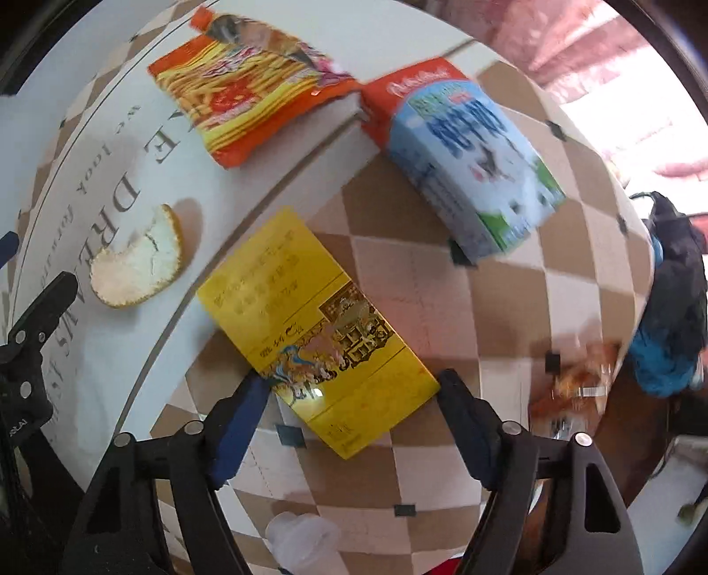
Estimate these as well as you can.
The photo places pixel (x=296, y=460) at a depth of 0.125 metres.
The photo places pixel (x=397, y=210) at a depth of 0.117 metres.
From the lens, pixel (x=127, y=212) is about 0.118 metres away.
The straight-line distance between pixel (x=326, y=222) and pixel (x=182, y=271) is 0.077 metres.
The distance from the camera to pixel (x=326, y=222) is 0.117 metres.
